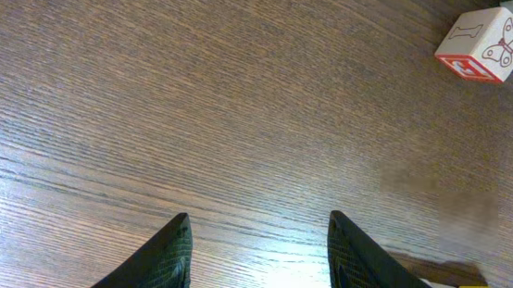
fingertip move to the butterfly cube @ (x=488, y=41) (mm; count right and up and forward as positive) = [125, 40, 96]
